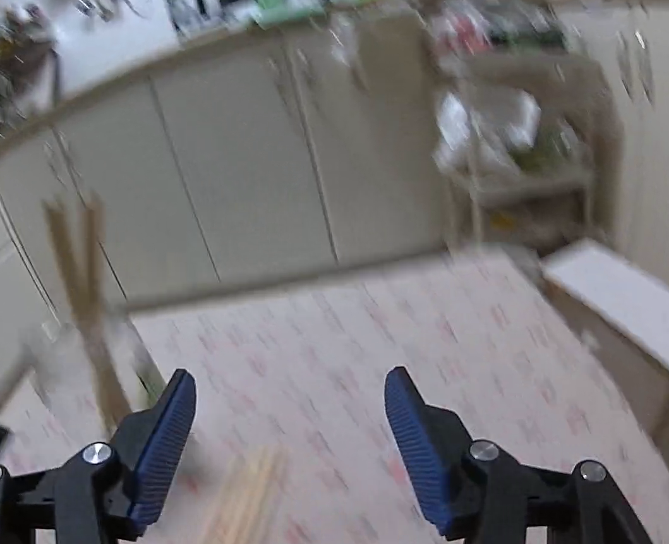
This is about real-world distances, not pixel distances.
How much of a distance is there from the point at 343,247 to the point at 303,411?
0.914 m

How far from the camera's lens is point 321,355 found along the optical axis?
315mm

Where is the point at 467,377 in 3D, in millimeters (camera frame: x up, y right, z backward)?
(-75, 97, -262)

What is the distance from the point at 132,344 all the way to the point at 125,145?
974 mm

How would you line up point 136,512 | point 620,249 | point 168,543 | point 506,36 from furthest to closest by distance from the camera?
point 620,249 → point 506,36 → point 168,543 → point 136,512

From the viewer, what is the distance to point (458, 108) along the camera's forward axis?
770 mm

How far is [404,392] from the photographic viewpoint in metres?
0.105

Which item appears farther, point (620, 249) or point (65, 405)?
point (620, 249)

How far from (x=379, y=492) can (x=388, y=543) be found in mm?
34

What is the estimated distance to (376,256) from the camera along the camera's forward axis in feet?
3.870

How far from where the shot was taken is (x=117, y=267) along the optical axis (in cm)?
117.4

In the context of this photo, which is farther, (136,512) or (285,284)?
(285,284)

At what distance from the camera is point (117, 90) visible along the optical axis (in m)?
0.879

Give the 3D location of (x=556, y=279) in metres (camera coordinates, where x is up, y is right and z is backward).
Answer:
(-0.011, 0.387, -0.595)

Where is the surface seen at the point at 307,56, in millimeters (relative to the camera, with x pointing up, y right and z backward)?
(537, -55, -862)

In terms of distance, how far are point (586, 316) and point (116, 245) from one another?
1282 mm

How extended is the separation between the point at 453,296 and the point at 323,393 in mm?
147

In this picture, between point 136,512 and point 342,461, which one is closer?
point 136,512

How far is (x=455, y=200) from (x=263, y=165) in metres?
0.525

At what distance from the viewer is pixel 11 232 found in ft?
3.462

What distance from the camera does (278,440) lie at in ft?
0.812

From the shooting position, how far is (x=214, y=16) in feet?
4.344

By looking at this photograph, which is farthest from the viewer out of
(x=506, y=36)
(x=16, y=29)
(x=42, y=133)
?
(x=16, y=29)
